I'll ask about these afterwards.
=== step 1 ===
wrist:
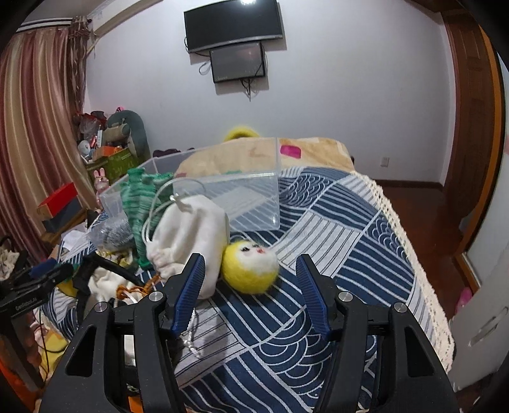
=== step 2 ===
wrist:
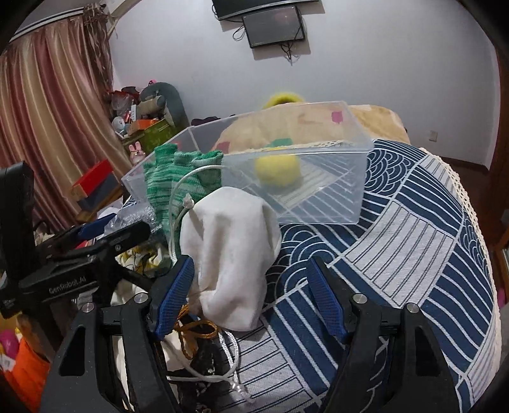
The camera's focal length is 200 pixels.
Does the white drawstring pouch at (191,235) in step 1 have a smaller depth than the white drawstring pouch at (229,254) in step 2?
nope
